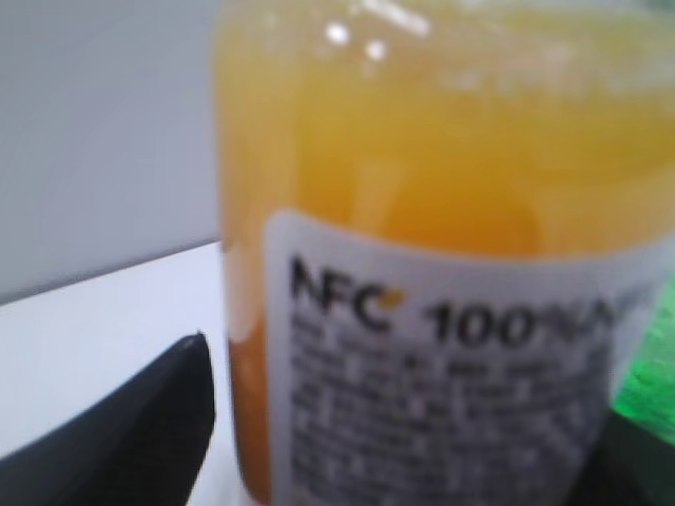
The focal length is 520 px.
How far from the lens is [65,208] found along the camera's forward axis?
8.14 inches

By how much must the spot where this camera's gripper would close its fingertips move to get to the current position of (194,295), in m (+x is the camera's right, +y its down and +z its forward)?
(-0.062, -0.011, 0.095)

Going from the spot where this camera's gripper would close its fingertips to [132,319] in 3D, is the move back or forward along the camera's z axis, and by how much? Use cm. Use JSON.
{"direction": "forward", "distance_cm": 8.1}

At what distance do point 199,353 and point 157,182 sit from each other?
5.19 inches

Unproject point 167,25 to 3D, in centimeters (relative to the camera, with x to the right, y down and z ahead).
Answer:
(-6.3, -7.8, 19.3)

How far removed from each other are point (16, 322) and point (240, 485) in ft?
0.372

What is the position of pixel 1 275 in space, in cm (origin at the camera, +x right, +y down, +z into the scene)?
(-13.2, 1.6, 20.6)

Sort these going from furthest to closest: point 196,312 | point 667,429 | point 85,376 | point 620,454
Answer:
point 196,312
point 85,376
point 667,429
point 620,454

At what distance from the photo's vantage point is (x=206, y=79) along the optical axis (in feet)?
0.692

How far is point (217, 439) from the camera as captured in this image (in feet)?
0.521

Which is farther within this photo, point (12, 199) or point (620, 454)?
point (12, 199)

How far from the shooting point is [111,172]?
20.9 cm

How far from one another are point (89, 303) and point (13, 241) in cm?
3.6

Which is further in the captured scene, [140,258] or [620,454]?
[140,258]

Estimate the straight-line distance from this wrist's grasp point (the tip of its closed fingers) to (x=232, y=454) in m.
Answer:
0.057

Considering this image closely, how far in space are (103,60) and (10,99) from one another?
1.31 inches

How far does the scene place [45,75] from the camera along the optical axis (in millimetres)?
179

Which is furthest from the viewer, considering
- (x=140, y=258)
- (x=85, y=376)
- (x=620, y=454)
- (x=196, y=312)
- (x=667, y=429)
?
(x=140, y=258)

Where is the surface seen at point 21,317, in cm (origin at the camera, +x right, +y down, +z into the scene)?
(-12.0, 3.1, 20.0)

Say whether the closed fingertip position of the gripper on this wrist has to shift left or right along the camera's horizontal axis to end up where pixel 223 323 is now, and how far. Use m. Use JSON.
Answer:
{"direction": "left", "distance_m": 0.047}

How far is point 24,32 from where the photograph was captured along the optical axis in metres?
0.169

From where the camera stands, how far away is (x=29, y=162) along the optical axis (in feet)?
0.624

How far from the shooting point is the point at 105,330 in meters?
0.196

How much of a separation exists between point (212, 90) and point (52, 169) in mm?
67

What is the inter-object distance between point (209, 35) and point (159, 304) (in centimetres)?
10.8

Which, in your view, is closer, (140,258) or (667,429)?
(667,429)

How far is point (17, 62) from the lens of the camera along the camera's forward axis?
17.3cm
